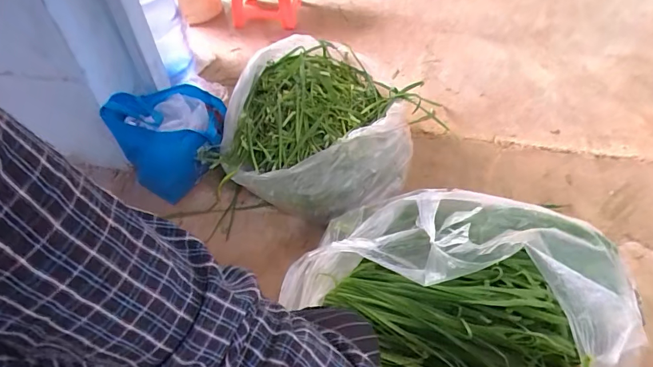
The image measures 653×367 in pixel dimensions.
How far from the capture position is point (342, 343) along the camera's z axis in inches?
12.66

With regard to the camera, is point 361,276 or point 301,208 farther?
point 301,208

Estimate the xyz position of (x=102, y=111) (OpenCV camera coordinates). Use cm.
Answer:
(-51.6, -16.5, 90.6)

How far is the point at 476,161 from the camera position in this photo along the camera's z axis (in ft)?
3.48

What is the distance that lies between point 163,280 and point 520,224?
0.61 meters

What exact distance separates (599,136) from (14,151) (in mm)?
1354

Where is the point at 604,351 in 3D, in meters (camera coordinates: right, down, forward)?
(0.358, 0.217, 0.506)

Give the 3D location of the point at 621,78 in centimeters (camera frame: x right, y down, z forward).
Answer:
(99.0, -35.4, 131.8)

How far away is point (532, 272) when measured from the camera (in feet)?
2.21

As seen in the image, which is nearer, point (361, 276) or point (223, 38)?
point (361, 276)

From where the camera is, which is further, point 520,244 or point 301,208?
point 301,208

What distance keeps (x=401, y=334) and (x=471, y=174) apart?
51.1 centimetres

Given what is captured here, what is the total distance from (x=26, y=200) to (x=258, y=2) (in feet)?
4.88

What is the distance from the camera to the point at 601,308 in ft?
1.71

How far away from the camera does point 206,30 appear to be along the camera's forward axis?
1.37 m

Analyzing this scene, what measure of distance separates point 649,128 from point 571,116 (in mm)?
223

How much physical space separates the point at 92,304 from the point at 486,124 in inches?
46.24

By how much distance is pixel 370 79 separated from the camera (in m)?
1.08

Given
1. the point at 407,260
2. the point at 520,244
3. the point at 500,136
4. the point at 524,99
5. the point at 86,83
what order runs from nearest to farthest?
1. the point at 520,244
2. the point at 407,260
3. the point at 86,83
4. the point at 500,136
5. the point at 524,99

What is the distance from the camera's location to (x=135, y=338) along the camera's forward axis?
9.41 inches

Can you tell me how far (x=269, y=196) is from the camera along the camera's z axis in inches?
34.94

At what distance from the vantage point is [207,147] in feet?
3.10

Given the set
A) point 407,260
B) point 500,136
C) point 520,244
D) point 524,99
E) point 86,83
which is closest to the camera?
point 520,244
